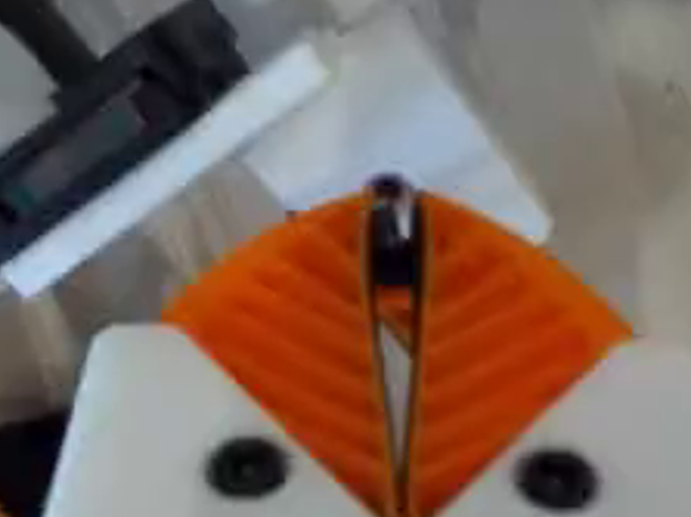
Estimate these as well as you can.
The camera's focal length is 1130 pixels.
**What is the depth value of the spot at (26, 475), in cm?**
27.0 cm.

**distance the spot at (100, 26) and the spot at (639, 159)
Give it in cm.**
About 19.2 cm apart.

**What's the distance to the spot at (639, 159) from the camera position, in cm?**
It's about 38.7 cm away.

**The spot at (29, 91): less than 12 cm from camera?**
No

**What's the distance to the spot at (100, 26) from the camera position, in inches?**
I'd estimate 15.4 in.

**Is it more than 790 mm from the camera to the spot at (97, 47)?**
No

